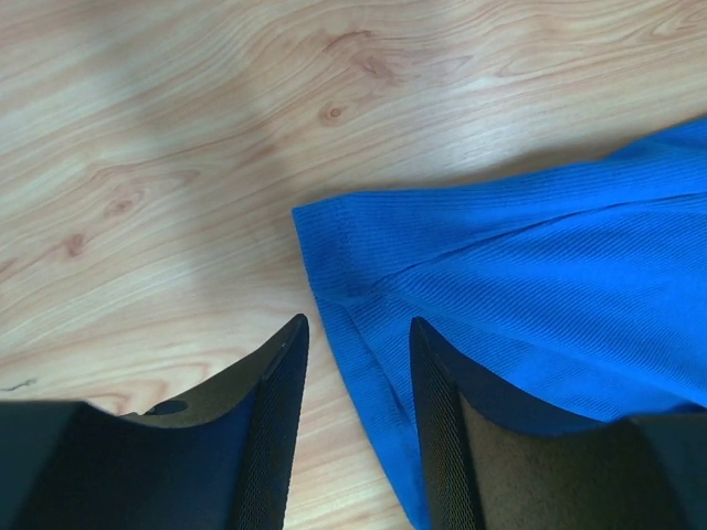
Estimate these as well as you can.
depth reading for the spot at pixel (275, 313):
16.7 cm
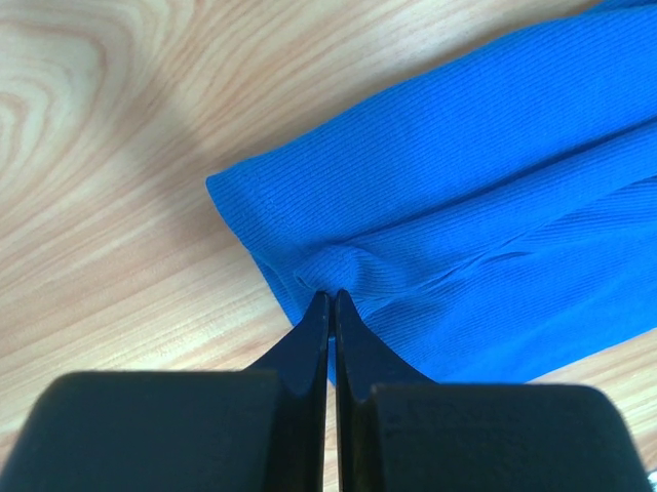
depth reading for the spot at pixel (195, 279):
16.2 cm
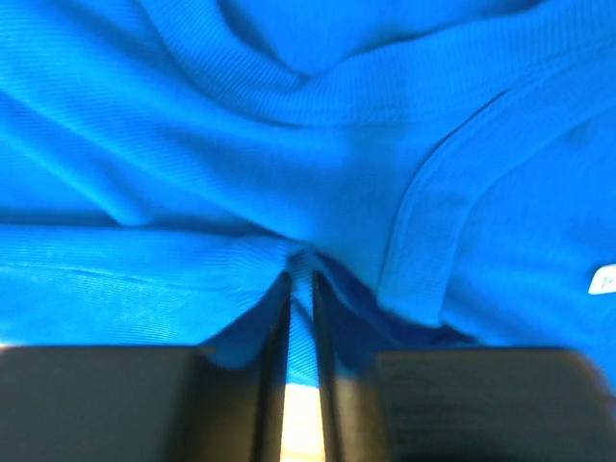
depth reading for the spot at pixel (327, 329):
8.9 cm
